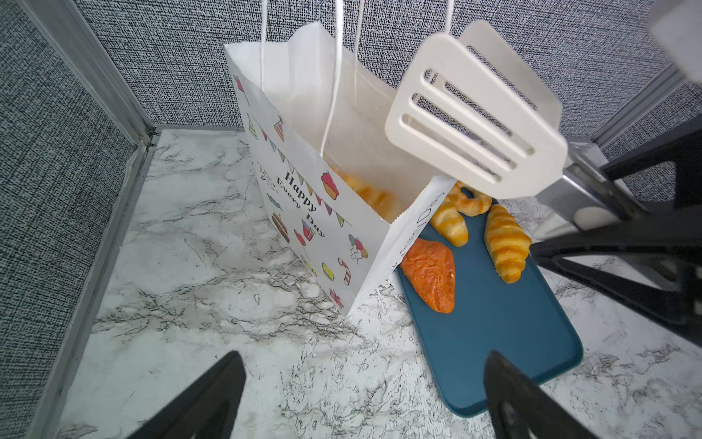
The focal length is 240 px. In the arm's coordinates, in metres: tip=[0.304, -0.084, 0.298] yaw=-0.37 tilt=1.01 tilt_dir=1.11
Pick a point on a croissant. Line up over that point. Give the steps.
Croissant: at (508, 243)
Going straight down, the gripper lands at: (327, 378)
Gap right in the picture ≈ 0.308 m
Gap up in the picture ≈ 0.193 m
Picture right, in the arm's axes = (cos(yaw), sin(yaw)) = (cos(-0.37), sin(-0.37)) = (0.932, -0.362)
Picture up, in the arm's axes = (-sin(yaw), cos(yaw)) = (0.362, 0.932)
Move = gap right × picture right + gap up × picture up = 0.308 × (0.932, -0.362) + 0.193 × (0.362, 0.932) = (0.357, 0.068) m
Goal = tip + move = (0.304, -0.084) + (0.357, 0.068) = (0.661, -0.016) m
Length of the move = √(0.357² + 0.068²) = 0.363 m
Lined up to begin with (within 0.02 m)? 0.363 ≥ 0.02, so no
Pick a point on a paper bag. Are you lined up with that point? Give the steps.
Paper bag: at (344, 243)
Going straight down, the gripper lands at: (327, 378)
Gap right in the picture ≈ 0.002 m
Gap up in the picture ≈ 0.096 m
Picture right, in the arm's axes = (cos(yaw), sin(yaw)) = (cos(-0.37), sin(-0.37)) = (0.932, -0.362)
Picture up, in the arm's axes = (-sin(yaw), cos(yaw)) = (0.362, 0.932)
Move = gap right × picture right + gap up × picture up = 0.002 × (0.932, -0.362) + 0.096 × (0.362, 0.932) = (0.037, 0.089) m
Goal = tip + move = (0.304, -0.084) + (0.037, 0.089) = (0.341, 0.005) m
Length of the move = √(0.037² + 0.089²) = 0.096 m
Lined up (within 0.02 m)? 0.096 ≥ 0.02, so no
